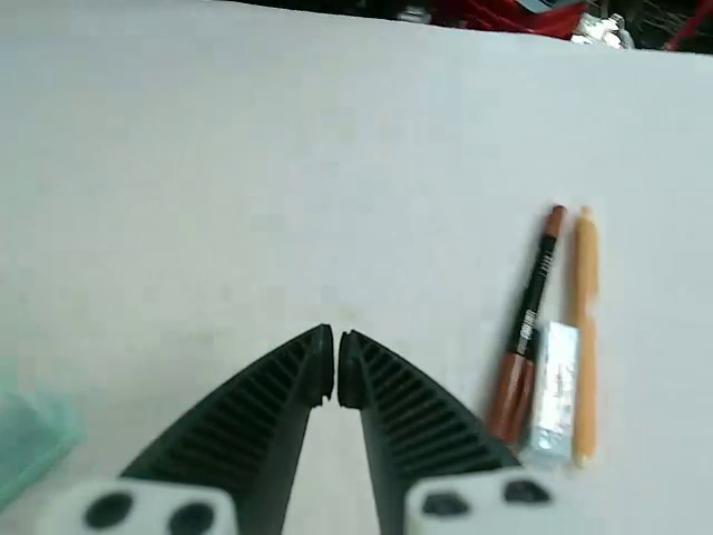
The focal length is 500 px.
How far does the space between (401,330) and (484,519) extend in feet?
0.592

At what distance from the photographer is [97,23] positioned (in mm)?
348

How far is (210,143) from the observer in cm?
30.4

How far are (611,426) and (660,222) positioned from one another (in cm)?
15.1

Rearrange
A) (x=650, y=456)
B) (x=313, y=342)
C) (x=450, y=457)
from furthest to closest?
(x=650, y=456), (x=313, y=342), (x=450, y=457)

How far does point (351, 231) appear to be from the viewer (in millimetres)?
287

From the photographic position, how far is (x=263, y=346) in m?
0.243

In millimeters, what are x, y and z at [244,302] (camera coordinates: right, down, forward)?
(-62, 18, 254)

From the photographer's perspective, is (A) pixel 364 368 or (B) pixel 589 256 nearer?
(A) pixel 364 368

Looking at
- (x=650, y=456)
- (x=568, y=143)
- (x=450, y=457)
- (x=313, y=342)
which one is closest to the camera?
(x=450, y=457)

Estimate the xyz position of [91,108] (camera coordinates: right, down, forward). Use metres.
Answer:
(-0.166, -0.096, 0.303)

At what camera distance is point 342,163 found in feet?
1.025

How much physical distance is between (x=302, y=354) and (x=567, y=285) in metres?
0.214

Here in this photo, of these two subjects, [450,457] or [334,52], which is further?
[334,52]

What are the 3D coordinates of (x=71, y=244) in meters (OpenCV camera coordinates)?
(-0.150, -0.012, 0.255)

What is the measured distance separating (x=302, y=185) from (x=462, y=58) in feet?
0.586

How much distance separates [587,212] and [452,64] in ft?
0.498

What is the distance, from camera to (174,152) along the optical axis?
29.6 centimetres

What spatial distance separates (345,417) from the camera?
230 mm

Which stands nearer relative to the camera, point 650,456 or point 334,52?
point 650,456

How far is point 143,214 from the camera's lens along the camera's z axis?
0.887 feet

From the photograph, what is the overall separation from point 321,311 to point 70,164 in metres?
0.164

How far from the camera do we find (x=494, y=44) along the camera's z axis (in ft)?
1.308
